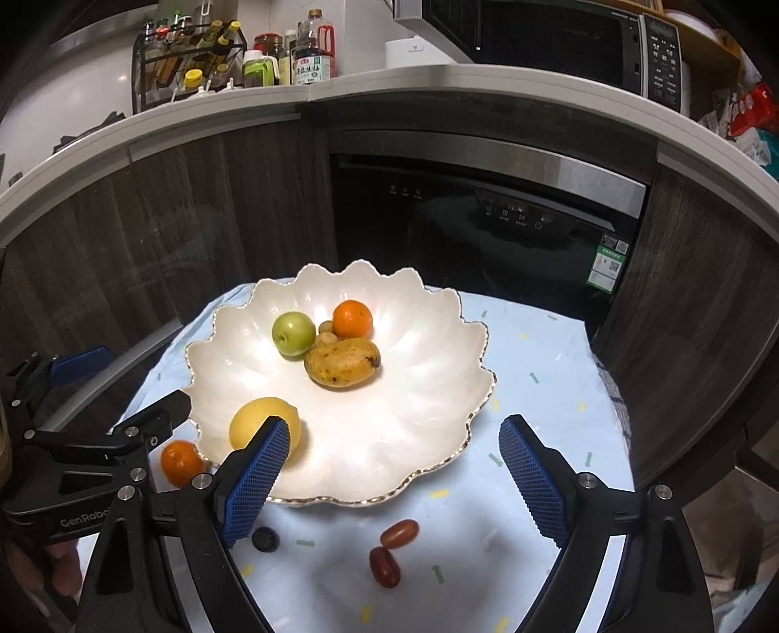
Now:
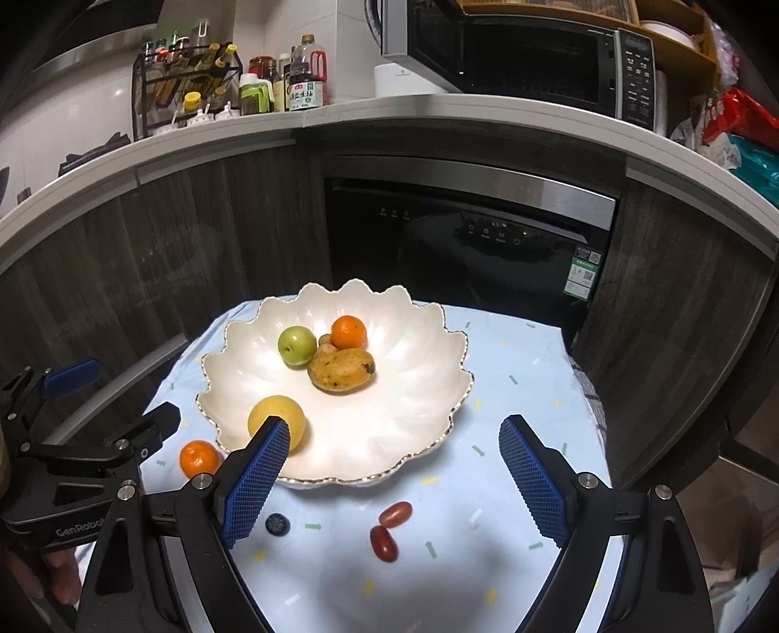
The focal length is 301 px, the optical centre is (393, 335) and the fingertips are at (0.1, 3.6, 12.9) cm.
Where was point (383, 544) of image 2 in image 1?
[383, 567]
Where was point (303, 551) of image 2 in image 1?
[295, 569]
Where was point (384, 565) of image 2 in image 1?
[384, 590]
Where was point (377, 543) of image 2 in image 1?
[377, 566]
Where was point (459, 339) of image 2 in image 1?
[478, 331]
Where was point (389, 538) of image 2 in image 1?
[390, 560]
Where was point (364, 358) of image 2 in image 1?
[368, 350]
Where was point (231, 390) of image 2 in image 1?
[218, 383]
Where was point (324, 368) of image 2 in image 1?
[323, 361]
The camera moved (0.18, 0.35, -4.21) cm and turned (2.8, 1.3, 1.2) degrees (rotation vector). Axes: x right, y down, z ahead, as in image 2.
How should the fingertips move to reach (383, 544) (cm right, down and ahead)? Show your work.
In image 1: (383, 567)
Lens distortion: too large to triangulate
Depth ≈ 19.4 cm
Right of the camera ≈ -0.8 cm
Down from the camera ≈ 16.3 cm
Offset = (right, down, depth) − fingertips = (-0.8, 16.3, 19.4) − (0.1, 3.6, 12.9) = (-0.9, 12.7, 6.5) cm
Between the fingers? no
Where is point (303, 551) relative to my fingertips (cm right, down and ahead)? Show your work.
In image 1: (295, 569)
Lens distortion: too large to triangulate
Depth ≈ 19.5 cm
Right of the camera ≈ -7.5 cm
Down from the camera ≈ 18.0 cm
Offset = (right, down, depth) − fingertips = (-7.5, 18.0, 19.5) − (0.1, 3.6, 12.9) = (-7.6, 14.4, 6.6) cm
Between the fingers? no
